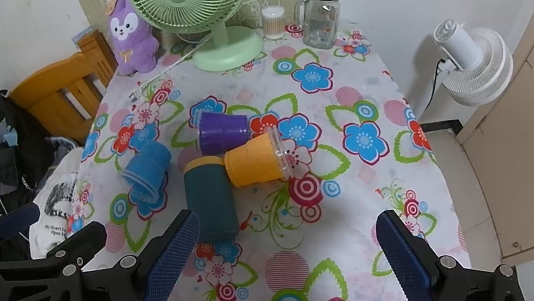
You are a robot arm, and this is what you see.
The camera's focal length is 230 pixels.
**To push the white fan toward the orange cup near (258, 161), which side of the white fan does my hand go on, right or left, from the camera's view?**
right

**If a vertical line swept across the image from right to left, which would it hit last: the white fan or the orange cup near (258, 161)?**
the orange cup

**Which of the purple cup near (220, 133) or the white fan leaves more empty space between itself and the bottom of the image?**
the white fan

**Would a camera move just long enough to touch the orange cup near (258, 161) be too short to touch the white fan?**
yes

**Sweeping upward from the bottom border of the picture, would the white fan be reached after the blue cup near (144, 172)?**
yes

